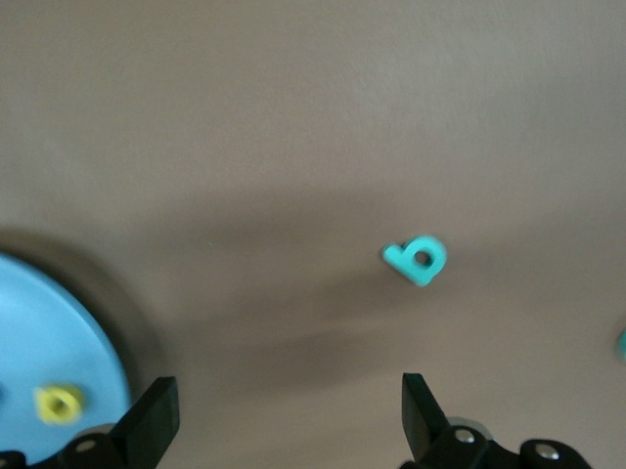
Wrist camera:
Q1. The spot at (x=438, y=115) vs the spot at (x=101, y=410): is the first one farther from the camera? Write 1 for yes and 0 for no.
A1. 0

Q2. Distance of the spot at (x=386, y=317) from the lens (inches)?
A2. 8.9

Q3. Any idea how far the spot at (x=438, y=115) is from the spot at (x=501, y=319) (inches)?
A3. 4.9

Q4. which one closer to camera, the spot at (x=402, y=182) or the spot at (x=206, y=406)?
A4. spot at (x=402, y=182)

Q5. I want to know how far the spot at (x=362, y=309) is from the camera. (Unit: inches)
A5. 8.9

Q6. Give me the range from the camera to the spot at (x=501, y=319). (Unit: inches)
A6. 8.9

